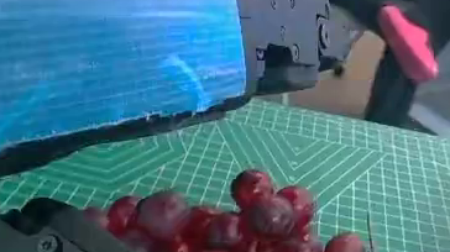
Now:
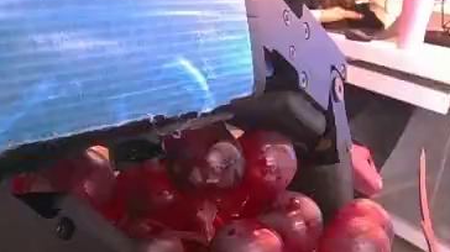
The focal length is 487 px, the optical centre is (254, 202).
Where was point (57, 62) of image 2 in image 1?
moved
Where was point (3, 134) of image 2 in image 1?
on the gripper
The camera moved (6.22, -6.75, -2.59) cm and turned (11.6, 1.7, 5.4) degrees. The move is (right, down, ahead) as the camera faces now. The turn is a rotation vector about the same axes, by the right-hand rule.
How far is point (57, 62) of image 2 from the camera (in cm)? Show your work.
Match in image 1: it moved, so can't triangulate
Depth ≈ 6.1 cm
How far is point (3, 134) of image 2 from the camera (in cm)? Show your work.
Match in image 1: it moves with the camera, so can't triangulate
Depth ≈ 5.8 cm
